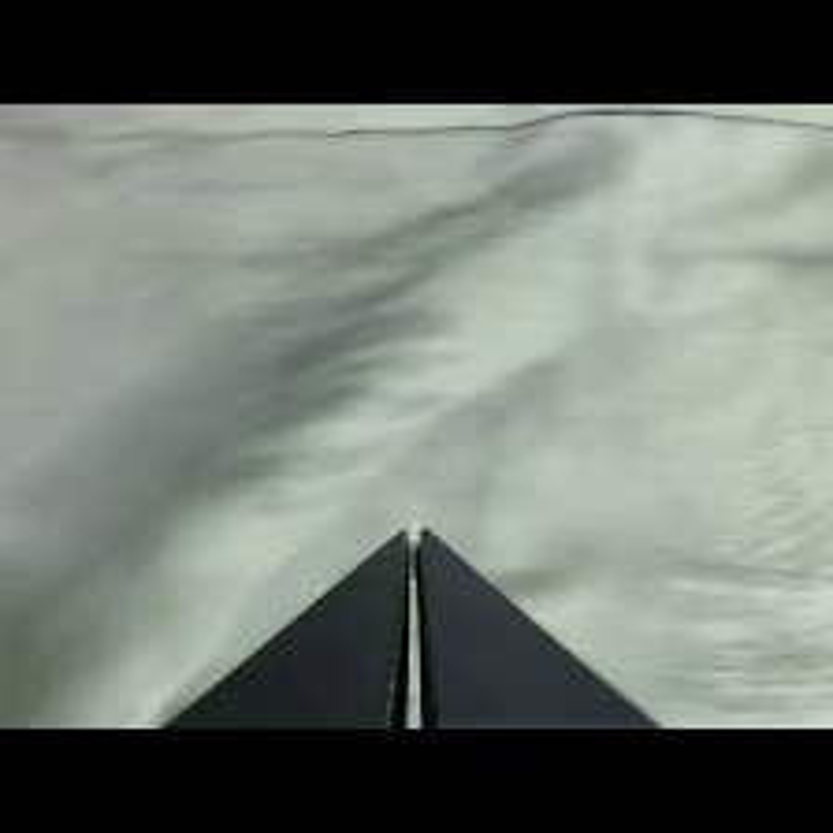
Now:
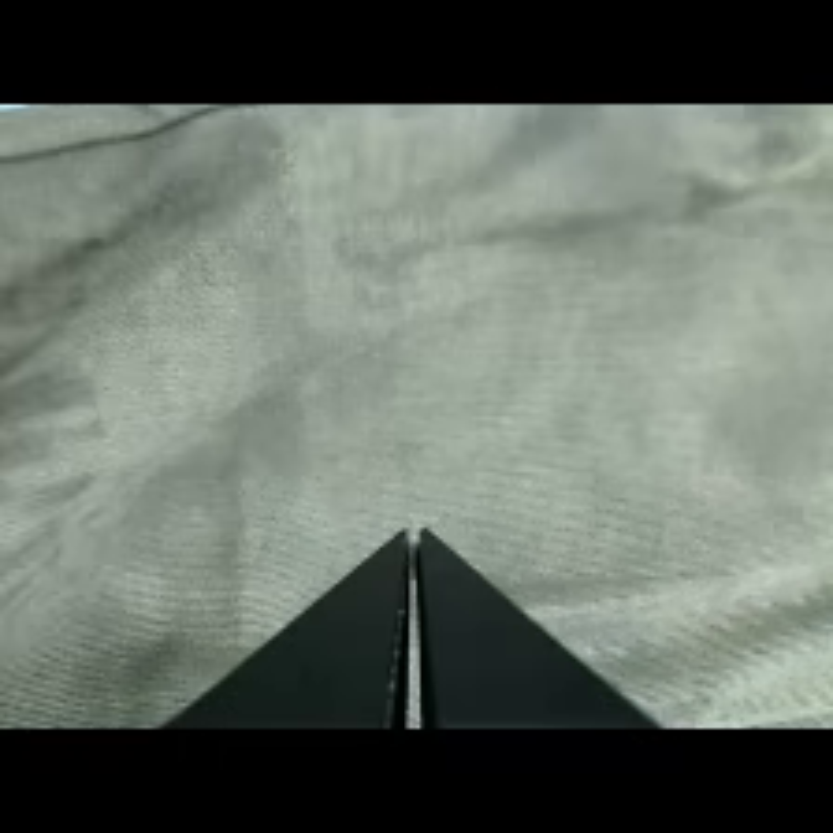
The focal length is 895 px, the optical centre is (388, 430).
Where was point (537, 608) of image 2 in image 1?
[712, 586]
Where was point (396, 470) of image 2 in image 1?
[620, 443]
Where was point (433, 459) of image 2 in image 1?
[651, 439]
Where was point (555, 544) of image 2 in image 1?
[736, 533]
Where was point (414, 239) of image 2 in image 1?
[671, 250]
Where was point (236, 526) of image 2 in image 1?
[486, 468]
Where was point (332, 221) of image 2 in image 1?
[610, 225]
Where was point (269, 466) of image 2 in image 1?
[522, 422]
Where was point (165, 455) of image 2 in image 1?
[445, 398]
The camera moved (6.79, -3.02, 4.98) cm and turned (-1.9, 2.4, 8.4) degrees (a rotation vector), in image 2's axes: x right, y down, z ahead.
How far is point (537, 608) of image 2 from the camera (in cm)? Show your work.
In image 1: (712, 586)
Lens distortion: small
Corrected for the turn = (712, 586) rotated by (1.9, -2.4, -8.4) degrees = (686, 508)
Parallax in x = 686 - 537 = 149 px
Pixels from centre = 686 - 388 = 298 px
Depth = (focal length × move right - pixels from centre × move ahead) / parallax = (895 × 6.79 - 298 × 4.98) / 149 = (6077.05 - 1484.04) / 149 = 4593.01 / 149 = 30.8 cm
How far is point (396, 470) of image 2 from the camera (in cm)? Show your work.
In image 1: (620, 443)
Lens distortion: small
Corrected for the turn = (620, 443) rotated by (1.9, -2.4, -8.4) degrees = (578, 382)
Parallax in x = 578 - 396 = 182 px
Pixels from centre = 578 - 388 = 190 px
Depth = (focal length × move right - pixels from centre × move ahead) / parallax = (895 × 6.79 - 190 × 4.98) / 182 = (6077.05 - 946.2) / 182 = 5130.85 / 182 = 28.2 cm
